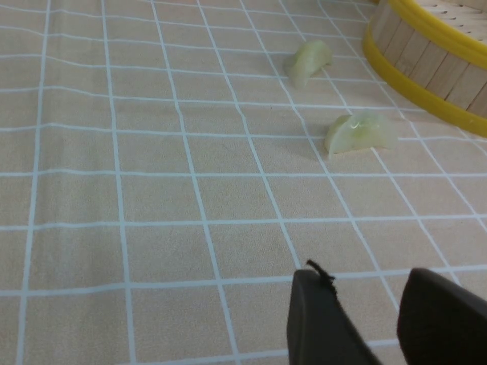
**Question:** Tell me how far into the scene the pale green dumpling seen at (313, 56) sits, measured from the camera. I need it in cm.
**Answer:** 42.8

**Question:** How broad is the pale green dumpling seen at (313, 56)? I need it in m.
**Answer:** 0.027

